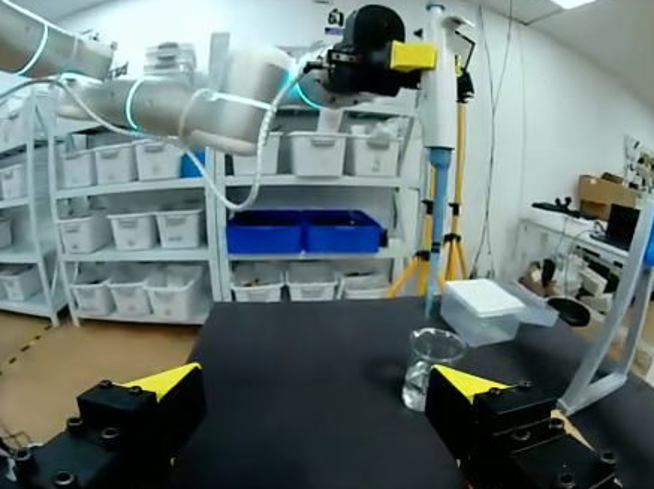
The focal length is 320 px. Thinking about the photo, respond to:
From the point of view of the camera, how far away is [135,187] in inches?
60.85

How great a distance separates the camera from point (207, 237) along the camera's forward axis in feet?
6.058

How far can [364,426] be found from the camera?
0.299m

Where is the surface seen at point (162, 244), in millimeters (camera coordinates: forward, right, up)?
(1739, -997, 9)

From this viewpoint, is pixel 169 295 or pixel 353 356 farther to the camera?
pixel 169 295

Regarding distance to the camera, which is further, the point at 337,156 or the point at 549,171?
the point at 549,171

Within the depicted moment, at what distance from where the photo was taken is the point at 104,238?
1.785 metres

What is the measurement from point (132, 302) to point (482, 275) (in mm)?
2748

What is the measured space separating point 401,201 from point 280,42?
1.457 metres

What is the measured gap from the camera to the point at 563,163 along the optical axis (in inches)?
95.40

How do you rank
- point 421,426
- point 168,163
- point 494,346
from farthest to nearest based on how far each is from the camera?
1. point 168,163
2. point 494,346
3. point 421,426

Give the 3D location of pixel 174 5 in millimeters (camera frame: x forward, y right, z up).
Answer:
(1713, -1158, 1887)

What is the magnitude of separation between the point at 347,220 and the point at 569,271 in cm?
213.4

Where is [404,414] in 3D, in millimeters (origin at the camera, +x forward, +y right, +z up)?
(315, 90, -193)

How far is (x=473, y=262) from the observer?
2.508 meters

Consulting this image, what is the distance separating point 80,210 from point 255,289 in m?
1.673

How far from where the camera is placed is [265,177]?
5.425 ft

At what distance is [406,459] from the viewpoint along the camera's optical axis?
0.250m

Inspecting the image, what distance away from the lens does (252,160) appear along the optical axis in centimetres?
165.0

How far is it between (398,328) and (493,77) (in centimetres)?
260.3

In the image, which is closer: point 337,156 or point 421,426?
point 421,426

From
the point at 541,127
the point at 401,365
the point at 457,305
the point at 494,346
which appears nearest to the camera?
the point at 401,365

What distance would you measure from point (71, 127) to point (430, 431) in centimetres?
226.0
